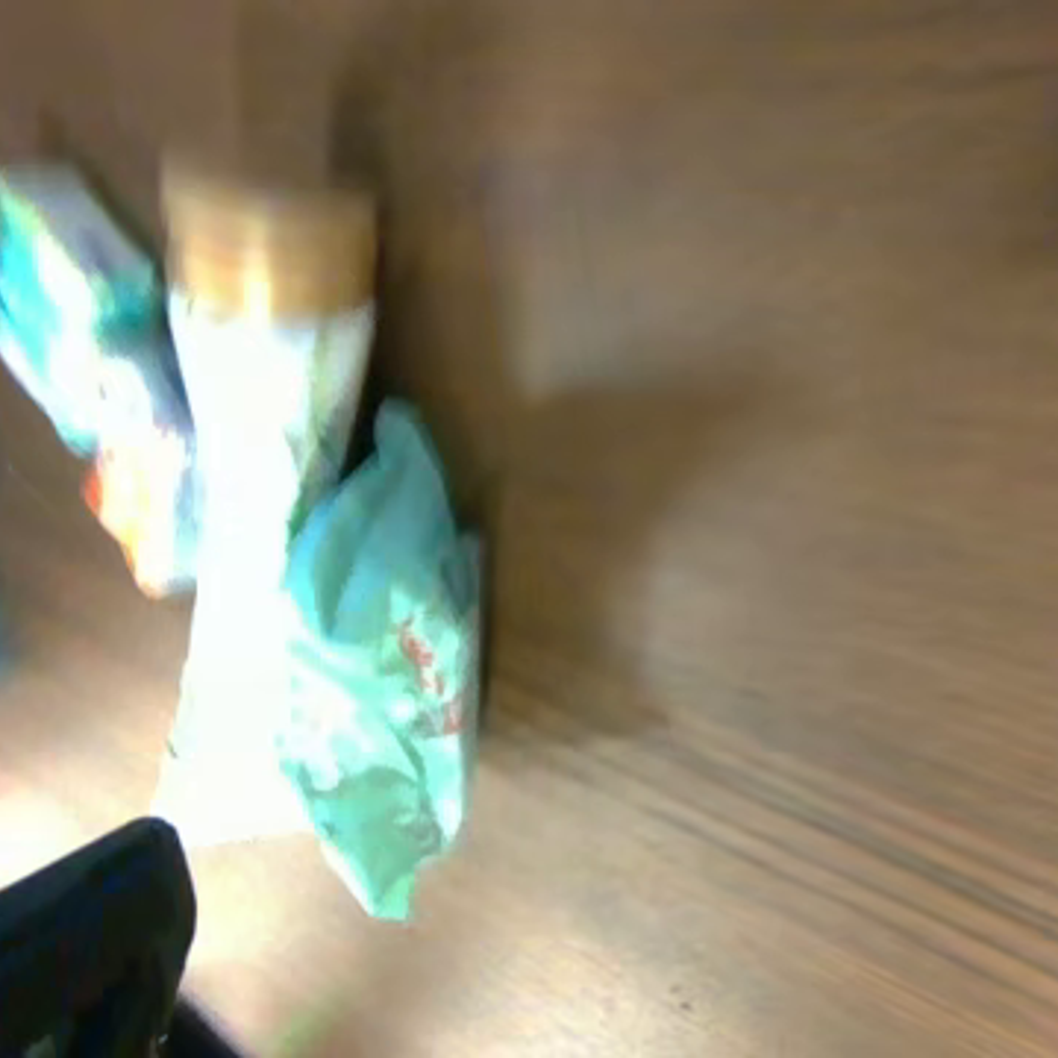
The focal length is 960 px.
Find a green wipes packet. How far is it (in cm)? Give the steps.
Location: (377, 745)
Opposite edges: (367, 911), (394, 404)
Size in pixels = sqrt((394 - 367)^2 + (911 - 404)^2) = 508 px
Physical size: about 13.6 cm
Depth = focal length * physical size / size in pixels = 960 * 13.6 / 508 = 25.7 cm
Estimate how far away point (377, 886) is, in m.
0.25
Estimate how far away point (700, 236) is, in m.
0.19
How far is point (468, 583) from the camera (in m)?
0.25
